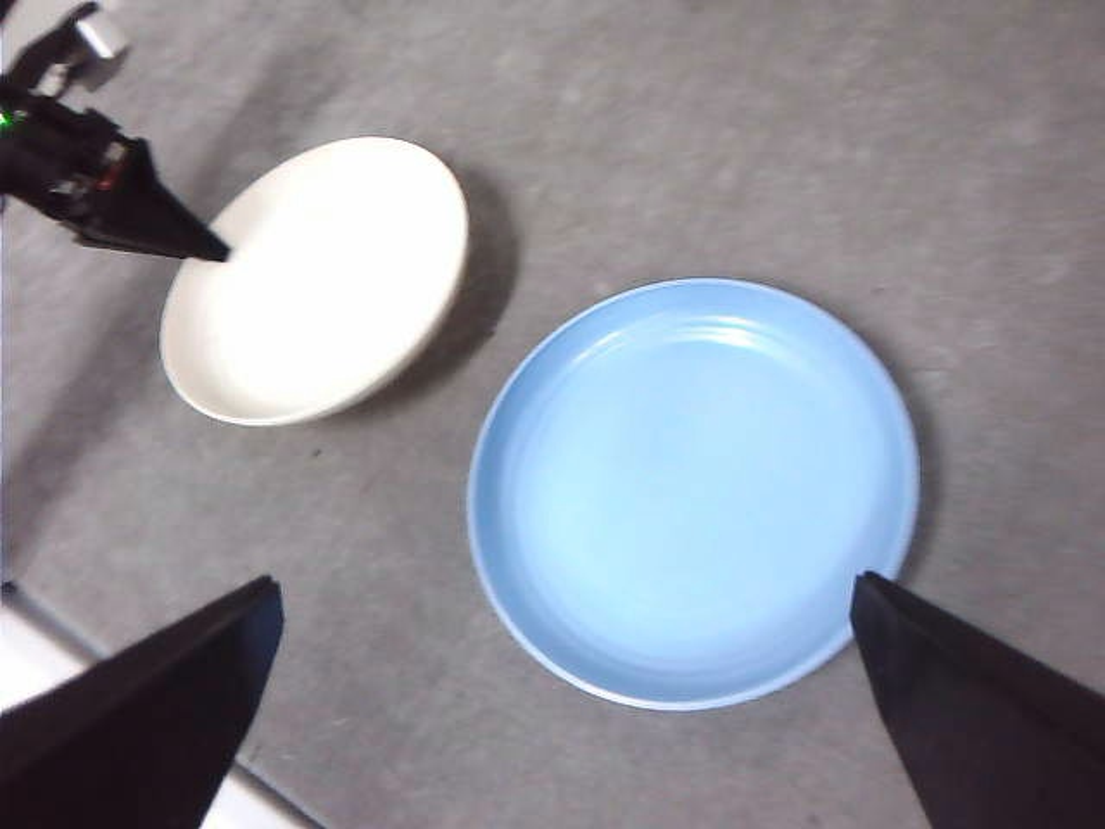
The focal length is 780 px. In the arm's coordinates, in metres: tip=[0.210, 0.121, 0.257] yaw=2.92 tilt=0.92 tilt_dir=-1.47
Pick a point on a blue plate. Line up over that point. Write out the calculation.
Blue plate: pixel (696, 458)
Going straight down, the gripper lands at: (781, 740)
Gap right in the picture ≈ -0.022 m
Gap up in the picture ≈ 0.122 m
Picture right, in the arm's axes = (cos(yaw), sin(yaw)) = (cos(2.92), sin(2.92)) = (-0.976, 0.220)
Picture up, in the arm's axes = (-sin(yaw), cos(yaw)) = (-0.220, -0.976)
Move = gap right · picture right + gap up · picture up = -0.022 · (-0.976, 0.220) + 0.122 · (-0.220, -0.976) = (-0.005, -0.124) m
New position = tip + move = (0.210, 0.121) + (-0.005, -0.124) = (0.205, -0.003) m
Distance to move = √((-0.005)² + (-0.124)²) = 0.124 m
Lined up before the move (within 0.02 m)? 0.124 ≥ 0.02, so no
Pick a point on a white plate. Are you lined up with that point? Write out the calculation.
White plate: pixel (335, 285)
Going straight down, the gripper lands at: (781, 740)
Gap right in the picture ≈ -0.236 m
Gap up in the picture ≈ 0.264 m
Picture right, in the arm's axes = (cos(yaw), sin(yaw)) = (cos(2.92), sin(2.92)) = (-0.976, 0.220)
Picture up, in the arm's axes = (-sin(yaw), cos(yaw)) = (-0.220, -0.976)
Move = gap right · picture right + gap up · picture up = -0.236 · (-0.976, 0.220) + 0.264 · (-0.220, -0.976) = (0.172, -0.310) m
New position = tip + move = (0.210, 0.121) + (0.172, -0.310) = (0.382, -0.189) m
Distance to move = √(0.172² + (-0.310)²) = 0.355 m
Lined up (within 0.02 m)? 0.355 ≥ 0.02, so no
